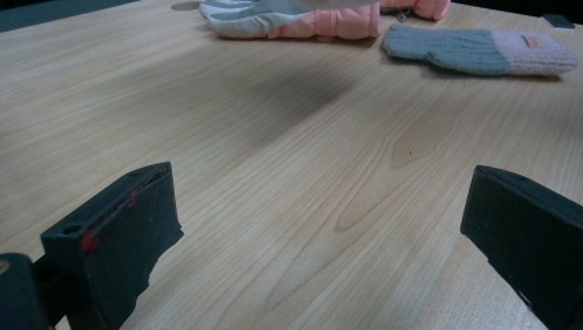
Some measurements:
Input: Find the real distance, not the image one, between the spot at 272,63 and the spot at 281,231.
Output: 7.5 in
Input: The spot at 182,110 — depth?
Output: 9.0 in
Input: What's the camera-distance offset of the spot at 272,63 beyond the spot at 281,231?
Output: 5.5 in
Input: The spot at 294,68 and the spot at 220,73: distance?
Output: 2.7 in
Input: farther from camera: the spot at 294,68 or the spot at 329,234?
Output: The spot at 294,68
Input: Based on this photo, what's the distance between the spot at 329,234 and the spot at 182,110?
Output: 6.0 in
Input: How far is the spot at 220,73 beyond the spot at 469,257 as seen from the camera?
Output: 5.4 in
